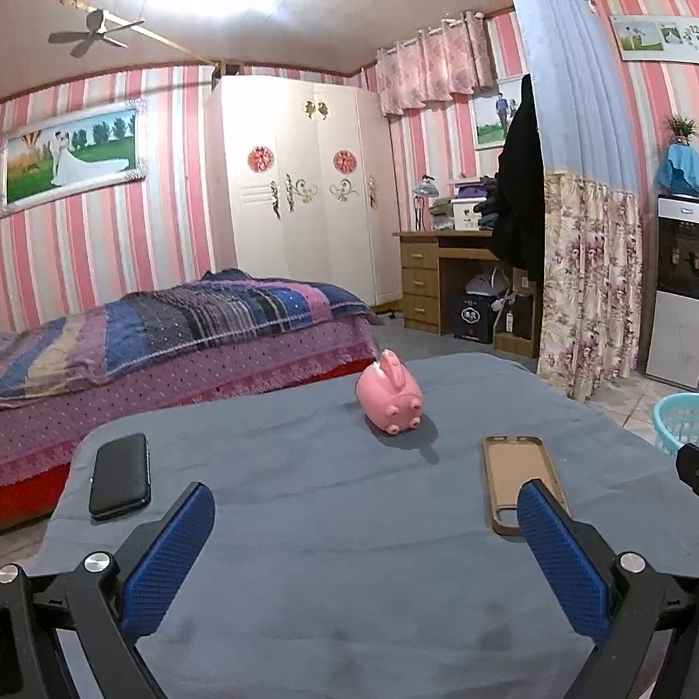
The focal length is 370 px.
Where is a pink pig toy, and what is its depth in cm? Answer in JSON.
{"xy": [389, 401], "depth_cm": 43.7}
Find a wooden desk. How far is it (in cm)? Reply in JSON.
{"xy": [442, 270], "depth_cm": 241.3}
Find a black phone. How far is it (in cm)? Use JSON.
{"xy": [120, 473], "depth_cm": 37.3}
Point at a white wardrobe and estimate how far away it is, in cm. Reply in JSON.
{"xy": [303, 192], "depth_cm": 259.8}
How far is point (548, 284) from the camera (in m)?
1.189
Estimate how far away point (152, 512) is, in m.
0.333
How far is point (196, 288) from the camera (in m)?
1.866
